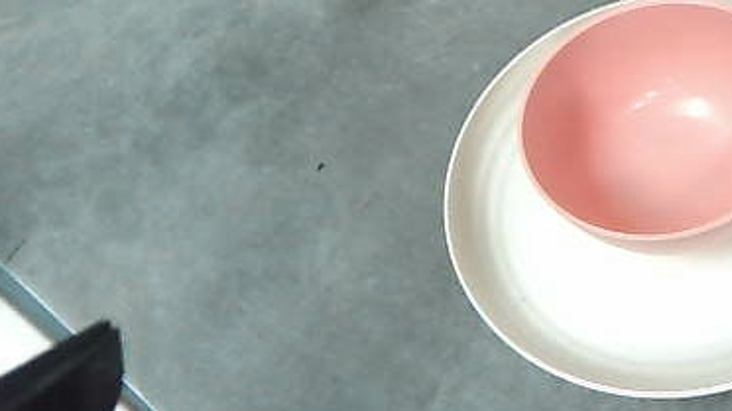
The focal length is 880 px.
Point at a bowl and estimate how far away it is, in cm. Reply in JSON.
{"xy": [664, 118], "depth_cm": 43.1}
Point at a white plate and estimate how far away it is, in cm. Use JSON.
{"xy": [670, 319], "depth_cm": 38.4}
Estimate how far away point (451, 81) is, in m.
0.498
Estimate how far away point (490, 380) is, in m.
0.403
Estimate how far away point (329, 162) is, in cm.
50.1
